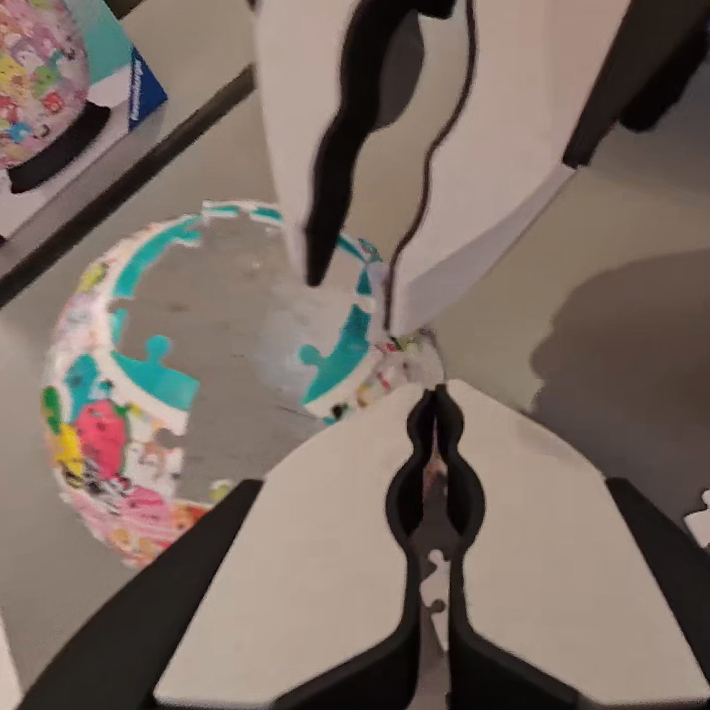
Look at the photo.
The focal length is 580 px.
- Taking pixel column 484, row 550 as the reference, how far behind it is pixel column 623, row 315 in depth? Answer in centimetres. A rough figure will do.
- 18 centimetres
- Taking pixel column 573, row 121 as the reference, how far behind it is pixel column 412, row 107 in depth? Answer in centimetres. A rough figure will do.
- 27 centimetres
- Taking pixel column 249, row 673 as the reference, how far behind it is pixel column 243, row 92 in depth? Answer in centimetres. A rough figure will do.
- 37 centimetres
